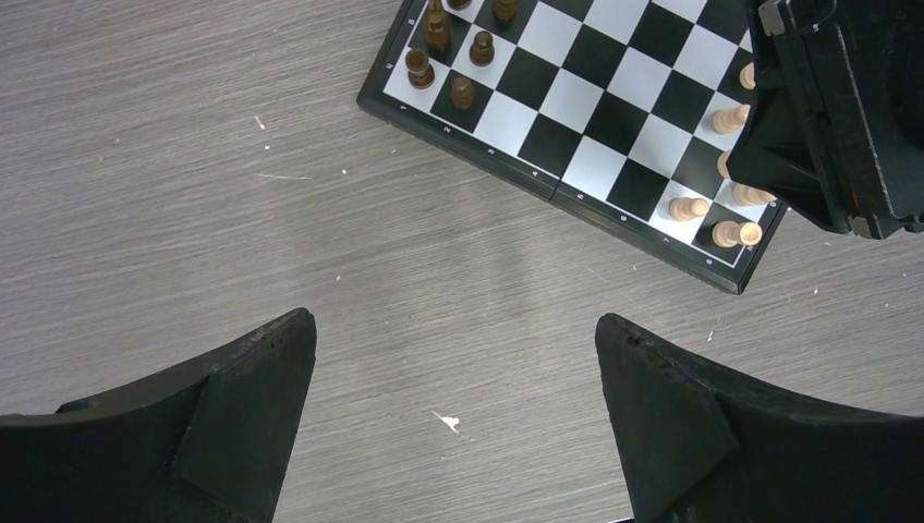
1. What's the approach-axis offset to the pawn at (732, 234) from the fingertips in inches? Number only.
4.6
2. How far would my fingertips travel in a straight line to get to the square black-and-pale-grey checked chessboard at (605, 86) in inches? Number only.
8.7
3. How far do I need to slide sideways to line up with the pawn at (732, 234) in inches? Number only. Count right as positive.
+6.7
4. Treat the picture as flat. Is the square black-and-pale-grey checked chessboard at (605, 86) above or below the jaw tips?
above
